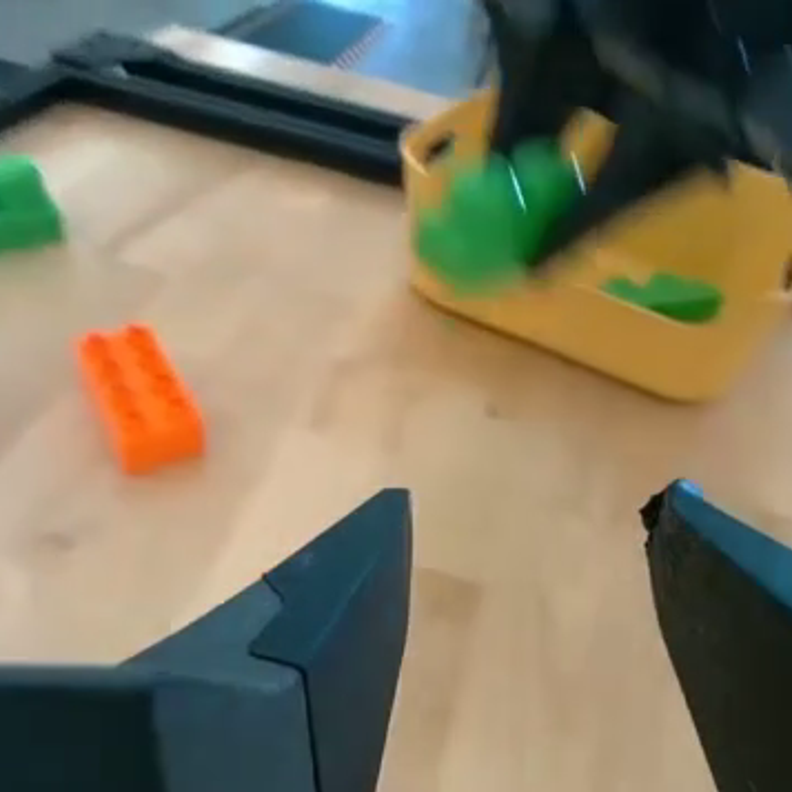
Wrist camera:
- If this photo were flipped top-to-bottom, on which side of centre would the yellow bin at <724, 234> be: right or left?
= right
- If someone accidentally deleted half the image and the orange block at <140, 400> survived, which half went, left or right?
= right
